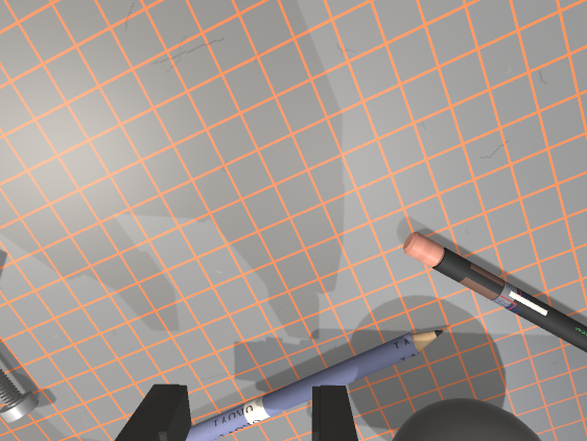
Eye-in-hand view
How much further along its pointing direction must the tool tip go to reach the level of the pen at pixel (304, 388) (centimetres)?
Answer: about 1.7 centimetres
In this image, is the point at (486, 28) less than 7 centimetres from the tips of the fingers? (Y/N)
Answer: N
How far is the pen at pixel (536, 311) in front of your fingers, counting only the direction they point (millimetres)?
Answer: about 15 millimetres
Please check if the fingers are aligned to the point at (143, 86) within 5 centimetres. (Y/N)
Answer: N
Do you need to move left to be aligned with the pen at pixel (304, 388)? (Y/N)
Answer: N
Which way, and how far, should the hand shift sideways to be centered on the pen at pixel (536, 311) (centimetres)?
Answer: 9.4 centimetres right
